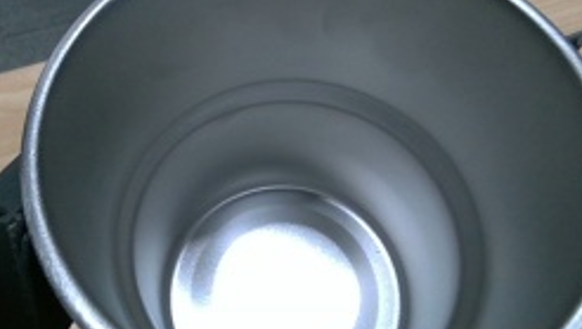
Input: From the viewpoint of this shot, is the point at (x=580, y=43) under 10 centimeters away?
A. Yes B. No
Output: B
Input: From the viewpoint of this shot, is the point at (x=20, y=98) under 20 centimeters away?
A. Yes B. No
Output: B
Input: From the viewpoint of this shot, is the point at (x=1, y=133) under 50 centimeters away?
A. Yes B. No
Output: A
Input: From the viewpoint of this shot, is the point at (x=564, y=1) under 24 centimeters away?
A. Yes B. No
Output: B
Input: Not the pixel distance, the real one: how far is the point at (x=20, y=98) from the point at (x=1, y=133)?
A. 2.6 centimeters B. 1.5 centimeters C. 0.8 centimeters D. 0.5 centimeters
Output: A
